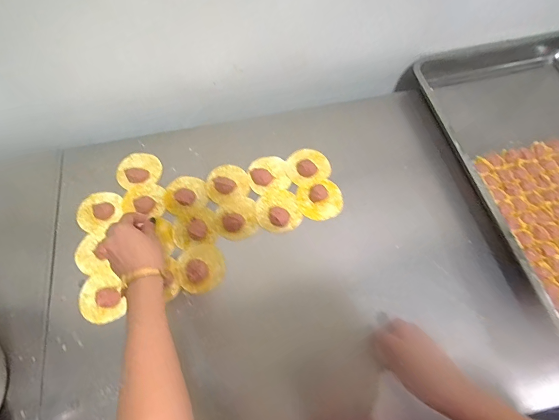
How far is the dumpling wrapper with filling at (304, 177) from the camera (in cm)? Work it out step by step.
Edge pixels: (286, 167), (331, 167)
Real size ~ 8.8 cm
Size in pixels = 331 - 286 = 45 px
Focal length ~ 330 px
Depth = focal length * real size / size in pixels = 330 * 8.8 / 45 = 64.5 cm
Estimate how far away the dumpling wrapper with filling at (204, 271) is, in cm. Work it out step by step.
Edge pixels: (202, 243), (202, 293)
Real size ~ 8.4 cm
Size in pixels = 293 - 243 = 50 px
Depth = focal length * real size / size in pixels = 330 * 8.4 / 50 = 55.4 cm
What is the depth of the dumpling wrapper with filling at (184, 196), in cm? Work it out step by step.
Edge pixels: (164, 199), (208, 199)
Real size ~ 8.2 cm
Size in pixels = 208 - 164 = 44 px
Depth = focal length * real size / size in pixels = 330 * 8.2 / 44 = 61.5 cm
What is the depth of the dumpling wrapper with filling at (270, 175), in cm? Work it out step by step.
Edge pixels: (249, 185), (288, 176)
Real size ~ 7.6 cm
Size in pixels = sqrt((288 - 249)**2 + (185 - 176)**2) = 40 px
Depth = focal length * real size / size in pixels = 330 * 7.6 / 40 = 62.7 cm
